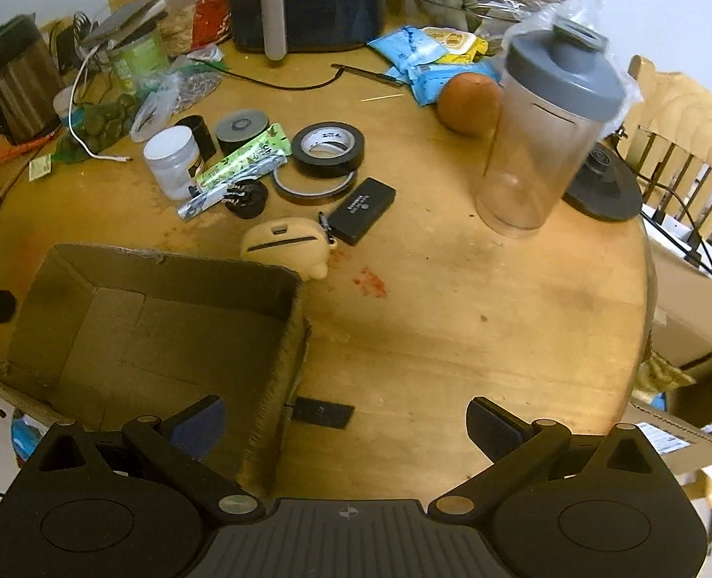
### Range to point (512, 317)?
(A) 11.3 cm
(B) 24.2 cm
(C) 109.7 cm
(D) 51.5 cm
(B) 24.2 cm

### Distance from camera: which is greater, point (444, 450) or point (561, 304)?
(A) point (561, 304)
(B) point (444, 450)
(A) point (561, 304)

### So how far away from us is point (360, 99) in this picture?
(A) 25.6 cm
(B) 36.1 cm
(B) 36.1 cm

